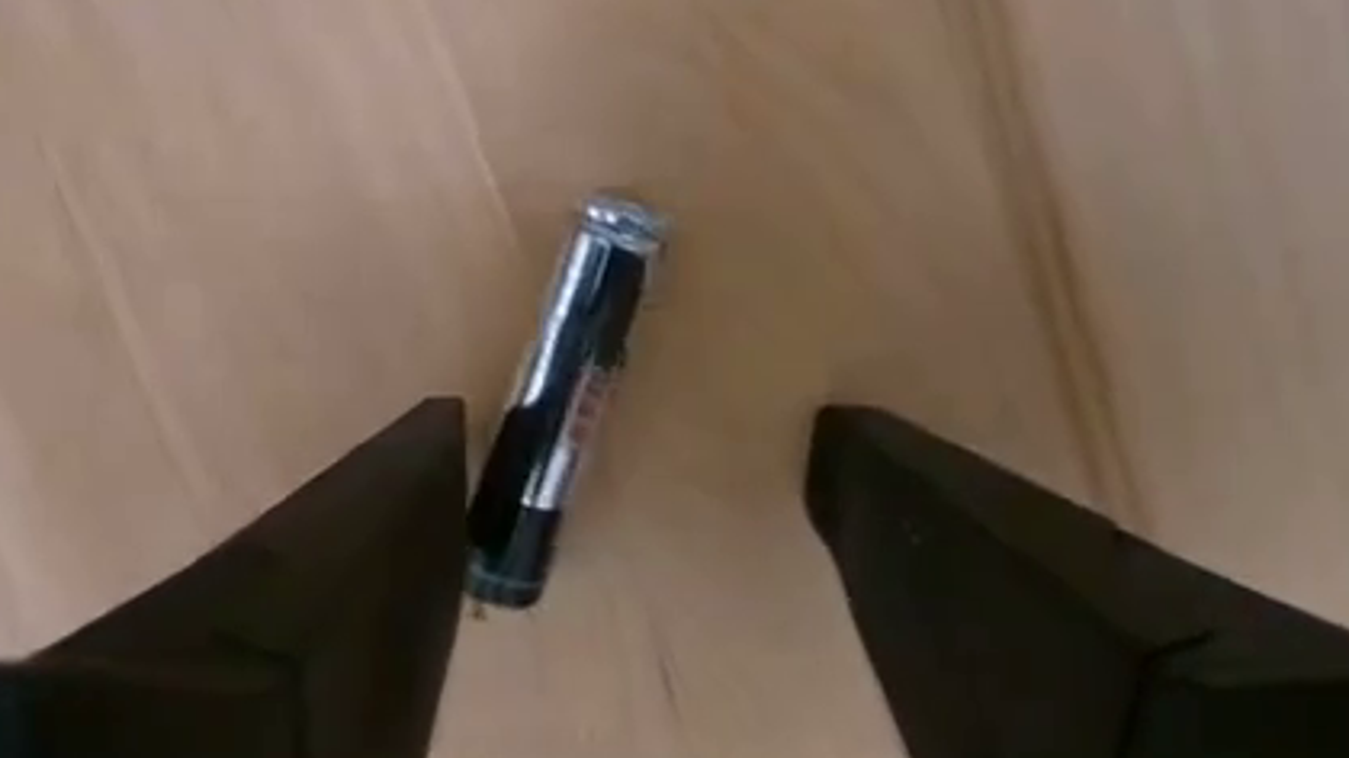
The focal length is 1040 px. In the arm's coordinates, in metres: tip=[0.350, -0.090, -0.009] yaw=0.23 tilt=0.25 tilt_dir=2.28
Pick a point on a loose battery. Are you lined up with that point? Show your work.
Loose battery: pixel (566, 409)
Where the gripper would land: (673, 442)
Error right in the picture: about -0.010 m
Error up in the picture: about 0.006 m
Picture right, in the arm's axes = (cos(yaw), sin(yaw)) = (cos(0.23), sin(0.23)) = (0.974, 0.228)
Picture up, in the arm's axes = (-sin(yaw), cos(yaw)) = (-0.228, 0.974)
Move = error right * picture right + error up * picture up = -0.010 * (0.974, 0.228) + 0.006 * (-0.228, 0.974) = (-0.011, 0.004) m
Goal = tip + move = (0.350, -0.090) + (-0.011, 0.004) = (0.339, -0.086) m
Length of the move = sqrt((-0.011)^2 + 0.004^2) = 0.012 m
Lined up (within 0.02 m)? 0.012 < 0.02, so yes
